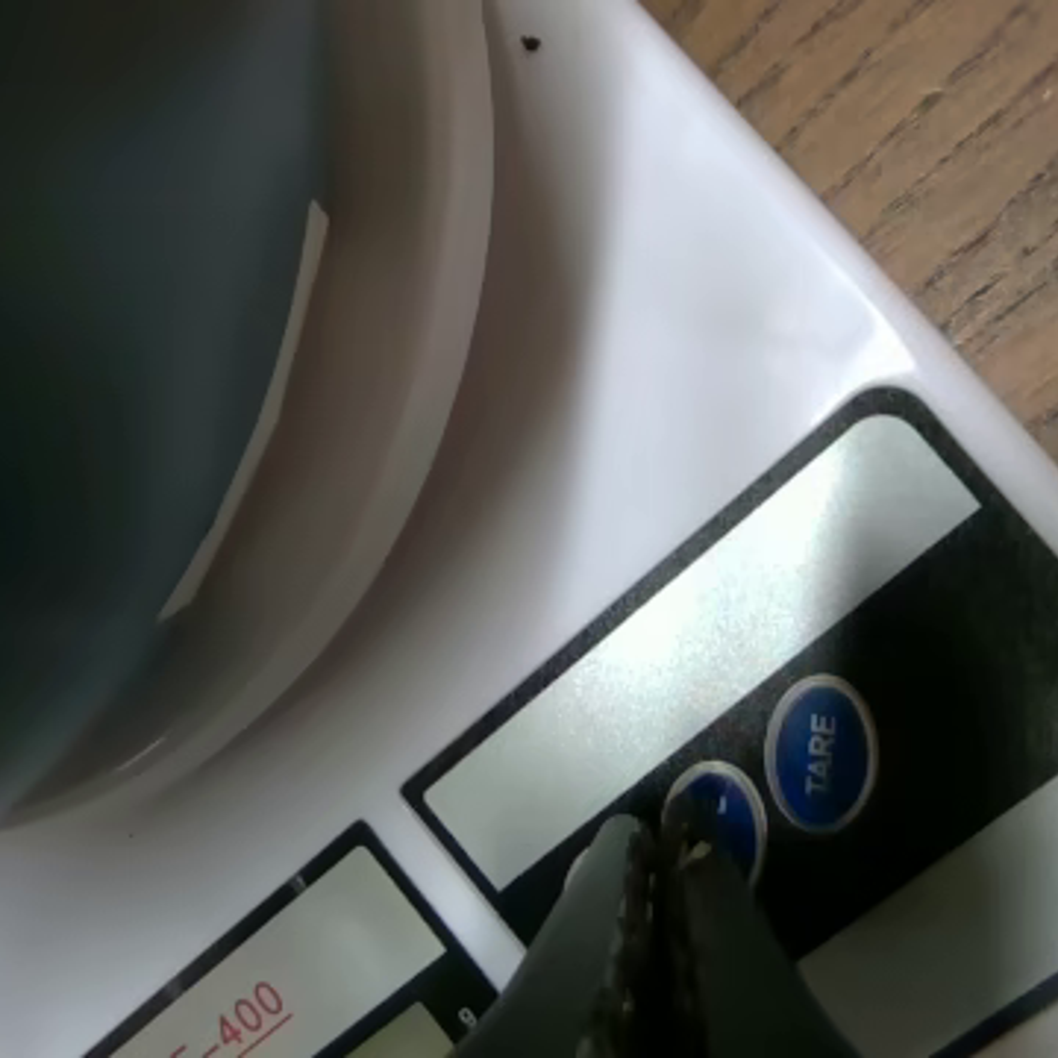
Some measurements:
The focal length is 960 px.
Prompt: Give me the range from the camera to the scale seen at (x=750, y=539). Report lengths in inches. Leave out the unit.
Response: 3.7

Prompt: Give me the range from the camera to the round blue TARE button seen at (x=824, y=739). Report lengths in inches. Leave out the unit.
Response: 3.7

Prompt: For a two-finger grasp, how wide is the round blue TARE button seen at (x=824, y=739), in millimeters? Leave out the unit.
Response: 11

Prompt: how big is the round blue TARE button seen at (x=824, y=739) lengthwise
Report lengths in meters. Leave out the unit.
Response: 0.015

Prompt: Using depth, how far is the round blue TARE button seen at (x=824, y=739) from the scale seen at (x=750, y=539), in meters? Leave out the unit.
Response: 0.021

